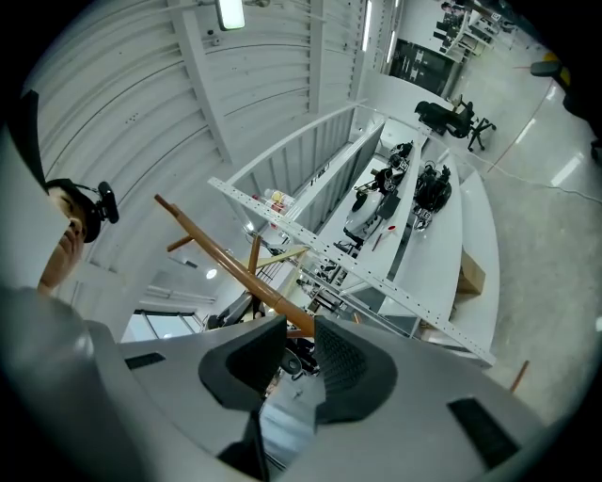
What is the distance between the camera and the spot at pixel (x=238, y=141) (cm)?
Approx. 152 centimetres.
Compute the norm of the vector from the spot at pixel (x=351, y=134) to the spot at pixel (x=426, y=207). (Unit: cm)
Approx. 156 centimetres.
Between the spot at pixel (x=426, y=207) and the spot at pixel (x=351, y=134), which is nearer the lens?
The spot at pixel (x=426, y=207).
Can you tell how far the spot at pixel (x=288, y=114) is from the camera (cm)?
Approx. 188 centimetres.
